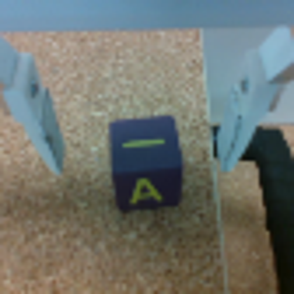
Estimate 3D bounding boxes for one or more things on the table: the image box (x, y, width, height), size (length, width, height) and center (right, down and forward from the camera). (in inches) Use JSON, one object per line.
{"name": "dark blue cube", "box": [108, 116, 74, 94], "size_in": [1.3, 1.3, 1.5], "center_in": [0.0, 0.4, 7.7]}

